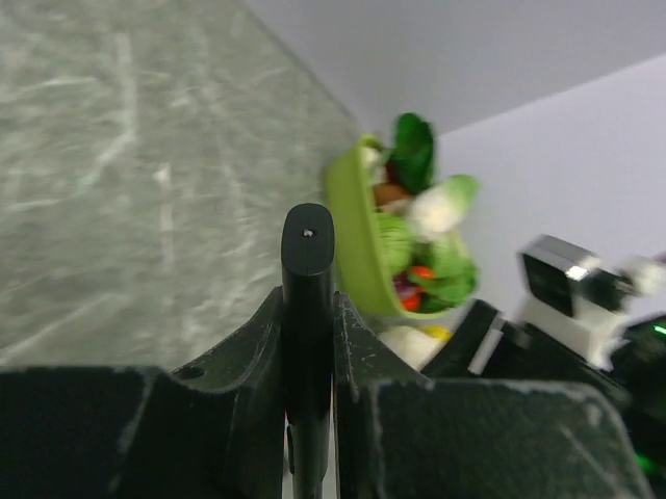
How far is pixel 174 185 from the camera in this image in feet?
1.14

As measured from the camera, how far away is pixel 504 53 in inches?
27.83

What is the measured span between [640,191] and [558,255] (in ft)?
2.04

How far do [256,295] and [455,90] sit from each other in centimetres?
60.9

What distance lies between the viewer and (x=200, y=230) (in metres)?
0.36

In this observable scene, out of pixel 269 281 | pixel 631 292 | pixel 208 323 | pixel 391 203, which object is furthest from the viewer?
pixel 391 203

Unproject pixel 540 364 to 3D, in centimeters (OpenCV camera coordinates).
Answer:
(13.4, 7.2, 25.9)

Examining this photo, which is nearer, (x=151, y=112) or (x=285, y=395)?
(x=285, y=395)

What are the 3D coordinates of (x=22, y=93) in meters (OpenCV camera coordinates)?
(-0.196, -0.101, 0.255)

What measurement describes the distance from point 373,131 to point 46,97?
0.70 metres

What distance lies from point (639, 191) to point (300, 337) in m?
0.83

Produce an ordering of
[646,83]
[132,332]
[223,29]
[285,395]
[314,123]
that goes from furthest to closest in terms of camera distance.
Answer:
[646,83], [314,123], [223,29], [132,332], [285,395]

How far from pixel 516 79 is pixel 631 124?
8.64 inches

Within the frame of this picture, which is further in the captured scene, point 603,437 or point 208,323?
point 208,323

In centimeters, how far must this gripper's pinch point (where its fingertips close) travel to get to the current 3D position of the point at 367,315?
48.4

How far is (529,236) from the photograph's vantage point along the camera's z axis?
0.79 meters

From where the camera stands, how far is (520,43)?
27.07 inches

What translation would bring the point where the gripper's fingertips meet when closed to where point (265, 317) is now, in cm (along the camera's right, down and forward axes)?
(-1.2, 0.1, -3.6)

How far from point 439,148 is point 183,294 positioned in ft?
2.43

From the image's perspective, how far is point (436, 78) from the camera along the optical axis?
0.75 meters

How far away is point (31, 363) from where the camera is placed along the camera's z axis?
0.22 metres

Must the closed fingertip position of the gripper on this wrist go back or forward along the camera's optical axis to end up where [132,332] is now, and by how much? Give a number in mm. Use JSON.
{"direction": "forward", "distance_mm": 131}

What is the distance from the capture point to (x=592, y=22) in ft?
2.16

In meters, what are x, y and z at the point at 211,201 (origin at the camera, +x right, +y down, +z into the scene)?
(-0.113, -0.048, 0.385)

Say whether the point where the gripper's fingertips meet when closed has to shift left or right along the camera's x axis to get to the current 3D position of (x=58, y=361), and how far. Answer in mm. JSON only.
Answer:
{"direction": "left", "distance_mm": 153}

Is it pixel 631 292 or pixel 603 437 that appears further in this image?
pixel 631 292

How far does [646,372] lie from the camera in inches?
10.41
